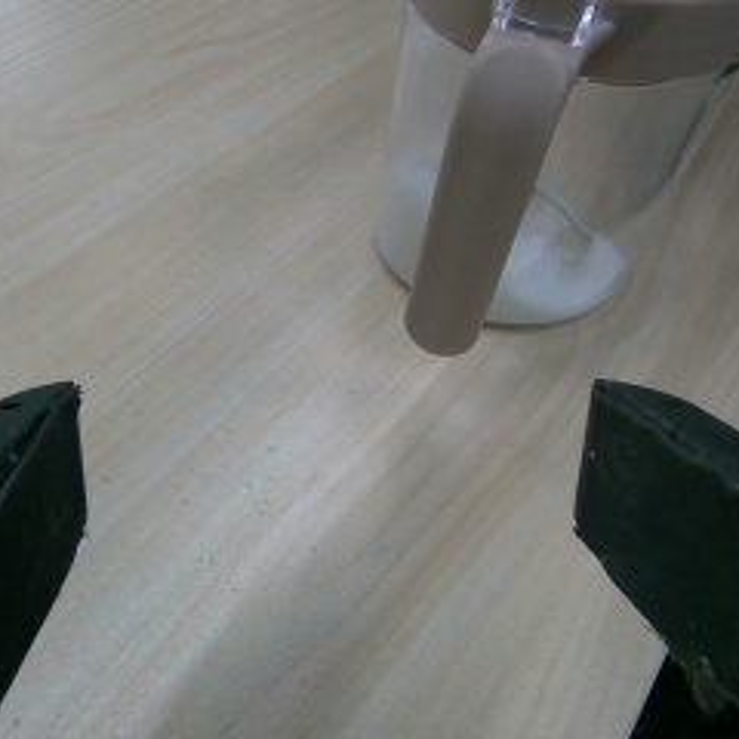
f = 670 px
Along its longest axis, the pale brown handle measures 6.7cm.
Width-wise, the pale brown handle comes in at 1.7cm.
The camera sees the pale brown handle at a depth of 11.5cm.
